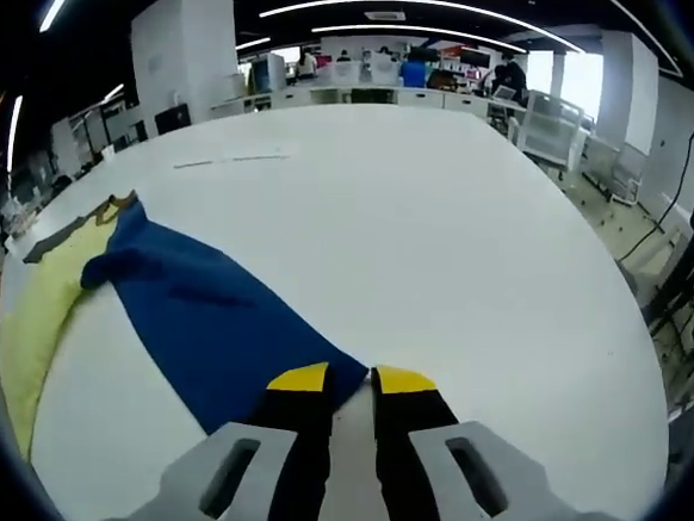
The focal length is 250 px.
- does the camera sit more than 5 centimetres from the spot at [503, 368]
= yes
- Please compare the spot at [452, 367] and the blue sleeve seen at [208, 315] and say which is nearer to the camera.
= spot at [452, 367]
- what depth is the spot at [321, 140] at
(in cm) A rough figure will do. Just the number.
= 43
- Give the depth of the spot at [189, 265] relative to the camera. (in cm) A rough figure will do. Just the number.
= 18
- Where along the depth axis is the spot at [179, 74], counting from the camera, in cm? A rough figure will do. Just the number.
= 176
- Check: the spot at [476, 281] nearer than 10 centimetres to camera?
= no
